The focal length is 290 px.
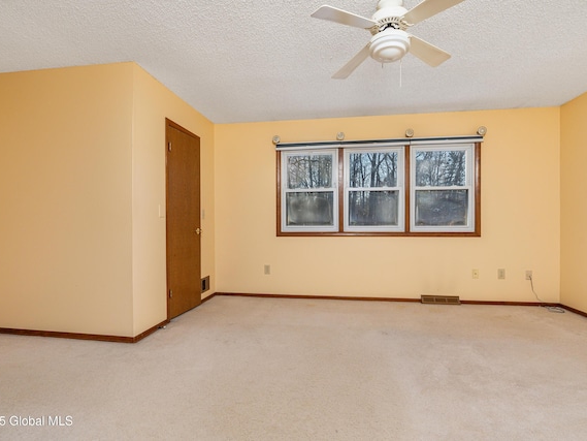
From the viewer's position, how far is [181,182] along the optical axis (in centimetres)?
332

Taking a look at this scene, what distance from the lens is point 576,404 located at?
64.3 inches

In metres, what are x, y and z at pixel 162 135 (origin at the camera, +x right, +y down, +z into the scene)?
(-1.36, -0.88, 2.98)

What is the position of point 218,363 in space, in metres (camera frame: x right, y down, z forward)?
(-0.57, 1.08, 2.16)

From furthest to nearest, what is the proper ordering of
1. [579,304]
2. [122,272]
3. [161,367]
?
[579,304] > [122,272] > [161,367]

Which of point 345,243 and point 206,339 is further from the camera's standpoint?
point 345,243

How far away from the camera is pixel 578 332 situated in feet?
8.77

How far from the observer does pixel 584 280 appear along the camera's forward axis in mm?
3126

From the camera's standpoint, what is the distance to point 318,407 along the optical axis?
165 centimetres

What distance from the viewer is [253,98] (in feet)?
10.8

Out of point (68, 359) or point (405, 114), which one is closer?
point (68, 359)

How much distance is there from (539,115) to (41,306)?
5.85m

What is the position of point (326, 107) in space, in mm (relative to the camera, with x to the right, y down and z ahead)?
(418, -1410, 3568)

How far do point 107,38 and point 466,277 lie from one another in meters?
4.45

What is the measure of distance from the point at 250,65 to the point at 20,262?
2.83 m

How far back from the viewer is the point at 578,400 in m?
1.67

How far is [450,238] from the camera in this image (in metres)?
3.66

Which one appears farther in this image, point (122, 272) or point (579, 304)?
point (579, 304)

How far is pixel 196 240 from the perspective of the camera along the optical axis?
3.65 metres

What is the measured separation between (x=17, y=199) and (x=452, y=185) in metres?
4.77

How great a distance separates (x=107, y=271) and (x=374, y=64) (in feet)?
9.96

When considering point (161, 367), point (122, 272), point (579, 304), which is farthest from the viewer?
point (579, 304)

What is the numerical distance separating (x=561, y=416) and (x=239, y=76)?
11.2 feet
